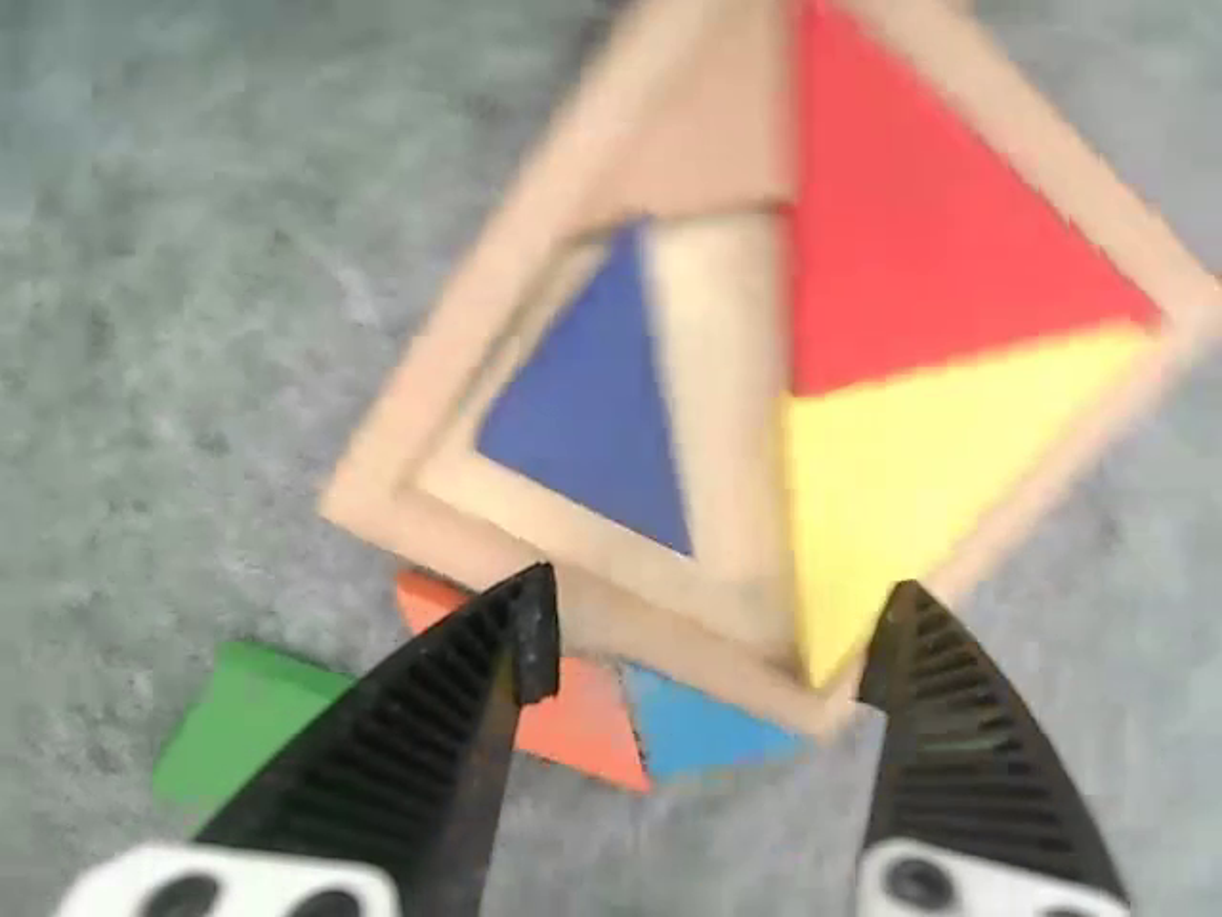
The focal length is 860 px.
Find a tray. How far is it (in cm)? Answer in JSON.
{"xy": [392, 478], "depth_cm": 14.7}
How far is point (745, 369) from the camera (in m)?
0.158
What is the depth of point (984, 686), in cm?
10.0
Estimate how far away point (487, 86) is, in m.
0.132
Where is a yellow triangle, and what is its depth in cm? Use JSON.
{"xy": [898, 470], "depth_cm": 16.6}
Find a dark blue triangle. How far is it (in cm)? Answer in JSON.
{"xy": [594, 409], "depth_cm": 15.4}
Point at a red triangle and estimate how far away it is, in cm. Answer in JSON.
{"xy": [917, 228], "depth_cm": 14.3}
